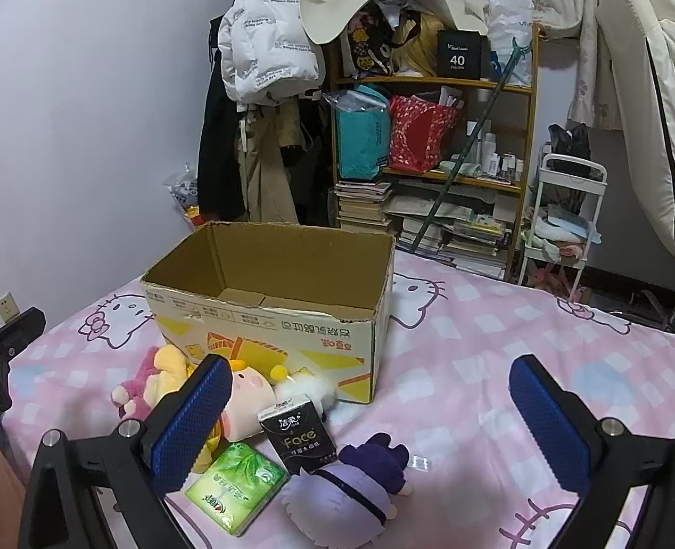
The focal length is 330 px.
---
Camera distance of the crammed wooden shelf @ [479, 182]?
Approximately 954 millimetres.
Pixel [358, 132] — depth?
Roughly 1003 millimetres.
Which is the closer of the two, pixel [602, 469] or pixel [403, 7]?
Pixel [602, 469], I think.
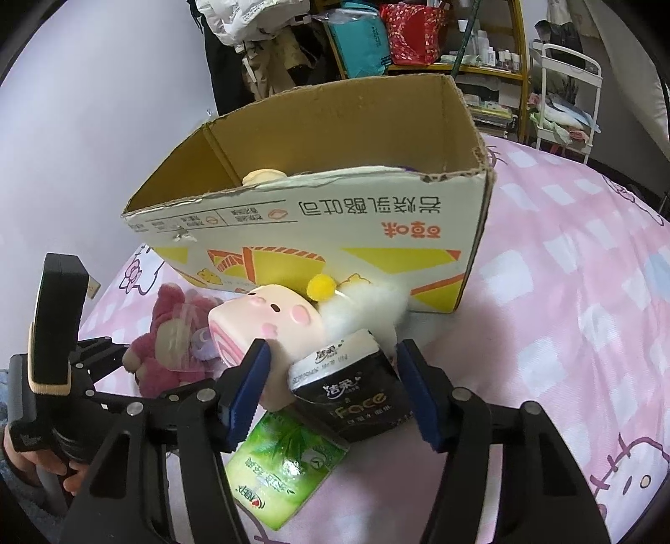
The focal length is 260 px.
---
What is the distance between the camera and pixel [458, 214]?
It's 87 millimetres away.
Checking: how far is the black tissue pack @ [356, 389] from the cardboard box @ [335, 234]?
I get 71 millimetres.
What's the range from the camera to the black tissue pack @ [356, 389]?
Depth: 110 millimetres.
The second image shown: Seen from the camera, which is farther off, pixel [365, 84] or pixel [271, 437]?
Probably pixel [365, 84].
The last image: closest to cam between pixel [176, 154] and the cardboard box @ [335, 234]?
Looks like the cardboard box @ [335, 234].
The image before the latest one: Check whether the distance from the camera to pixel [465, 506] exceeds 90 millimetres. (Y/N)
Y
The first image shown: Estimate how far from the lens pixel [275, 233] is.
Depth: 388 millimetres.
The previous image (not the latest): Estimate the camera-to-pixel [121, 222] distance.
Estimated at 1083 millimetres.
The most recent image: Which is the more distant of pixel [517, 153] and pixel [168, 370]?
pixel [517, 153]
